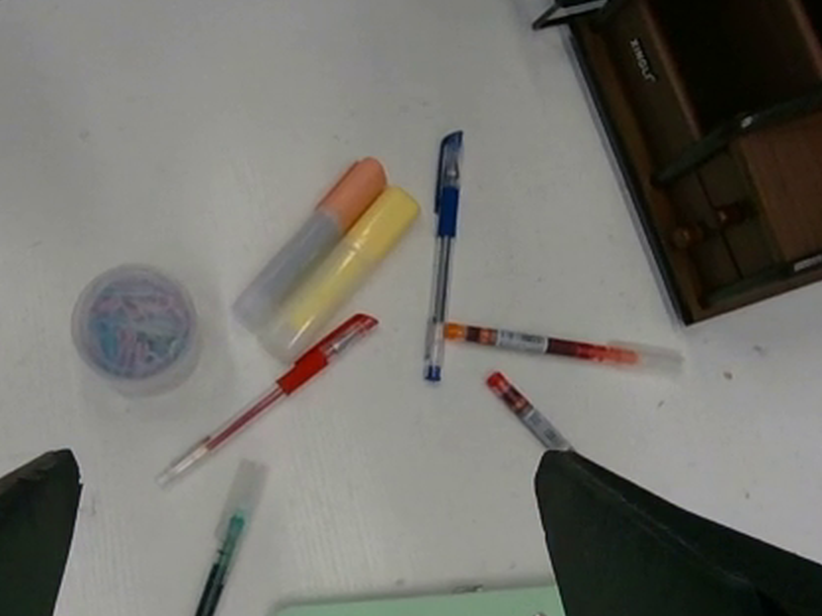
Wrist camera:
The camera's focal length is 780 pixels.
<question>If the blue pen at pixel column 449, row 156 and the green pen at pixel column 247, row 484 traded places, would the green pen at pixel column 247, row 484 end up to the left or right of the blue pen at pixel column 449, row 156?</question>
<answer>right</answer>
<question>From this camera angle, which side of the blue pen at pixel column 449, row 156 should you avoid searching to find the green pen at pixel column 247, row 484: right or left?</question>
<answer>right</answer>
